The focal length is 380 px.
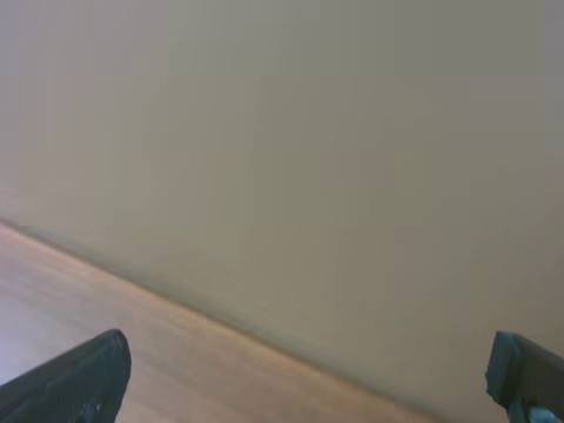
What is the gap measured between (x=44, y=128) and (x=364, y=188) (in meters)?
0.43

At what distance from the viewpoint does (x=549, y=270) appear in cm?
34.8

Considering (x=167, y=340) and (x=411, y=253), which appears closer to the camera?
(x=411, y=253)

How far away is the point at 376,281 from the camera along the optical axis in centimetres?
42.9

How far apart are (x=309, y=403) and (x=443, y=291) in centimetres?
20.8

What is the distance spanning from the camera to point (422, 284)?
408 millimetres

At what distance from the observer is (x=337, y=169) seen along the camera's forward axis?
1.283ft

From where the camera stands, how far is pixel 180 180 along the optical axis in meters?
0.48

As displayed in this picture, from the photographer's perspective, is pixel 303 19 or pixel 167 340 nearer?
pixel 303 19

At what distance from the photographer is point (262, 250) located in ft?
1.55

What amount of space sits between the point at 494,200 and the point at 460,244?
0.189ft

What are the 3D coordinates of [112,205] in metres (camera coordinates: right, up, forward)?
(-0.230, 0.009, 0.541)

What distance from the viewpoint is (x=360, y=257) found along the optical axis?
0.42 meters

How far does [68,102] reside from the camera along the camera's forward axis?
1.614 feet

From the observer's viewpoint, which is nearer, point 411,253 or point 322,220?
point 411,253

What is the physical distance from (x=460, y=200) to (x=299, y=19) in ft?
0.74

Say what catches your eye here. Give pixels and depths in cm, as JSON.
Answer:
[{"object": "beige wall", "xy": [390, 140], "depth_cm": 35.7}]

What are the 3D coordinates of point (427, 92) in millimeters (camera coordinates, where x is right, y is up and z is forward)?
(129, 106, 327)
